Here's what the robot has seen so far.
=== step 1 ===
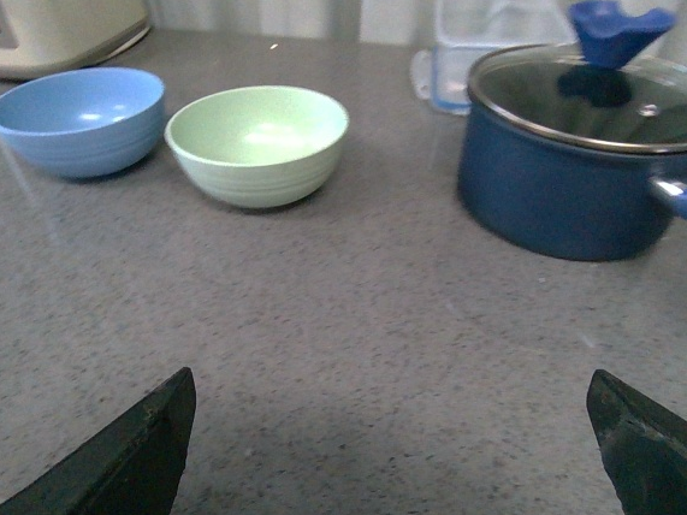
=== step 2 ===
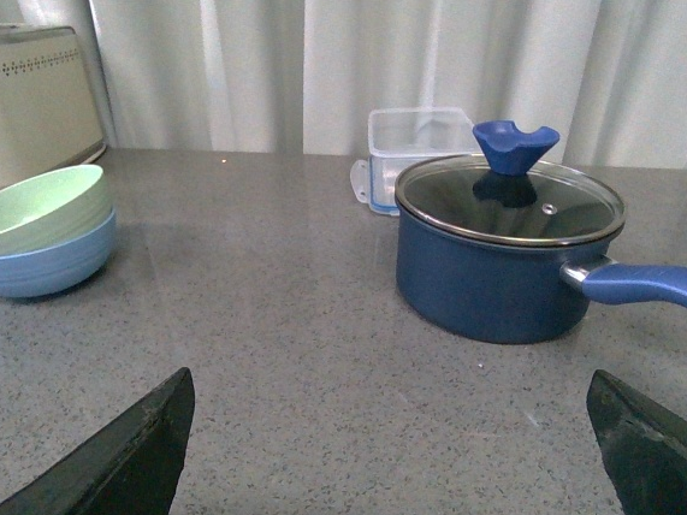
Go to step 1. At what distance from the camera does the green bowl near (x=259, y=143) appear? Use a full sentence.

The green bowl near (x=259, y=143) is at a depth of 41.2 centimeters.

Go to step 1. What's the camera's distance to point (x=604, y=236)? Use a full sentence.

Relative to the camera, point (x=604, y=236) sits at a depth of 30.0 centimeters.

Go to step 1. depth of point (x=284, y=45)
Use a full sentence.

The z-distance from the camera to point (x=284, y=45) is 67.5 centimeters.

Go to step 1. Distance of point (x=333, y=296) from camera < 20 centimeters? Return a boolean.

false

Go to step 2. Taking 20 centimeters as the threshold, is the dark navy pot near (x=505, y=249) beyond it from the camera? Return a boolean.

true

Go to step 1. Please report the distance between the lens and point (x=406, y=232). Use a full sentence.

The distance from the camera to point (x=406, y=232) is 34.3 centimeters.

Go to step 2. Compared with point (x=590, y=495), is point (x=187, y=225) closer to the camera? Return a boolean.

false

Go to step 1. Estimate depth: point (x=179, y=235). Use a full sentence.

The estimated depth of point (x=179, y=235) from the camera is 34.2 centimeters.

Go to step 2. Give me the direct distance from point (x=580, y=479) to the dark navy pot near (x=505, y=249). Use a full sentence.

The 3D distance between point (x=580, y=479) and the dark navy pot near (x=505, y=249) comes to 13.4 centimeters.

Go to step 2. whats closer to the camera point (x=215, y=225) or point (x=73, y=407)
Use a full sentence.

Looking at point (x=215, y=225) and point (x=73, y=407), the camera sits closer to point (x=73, y=407).

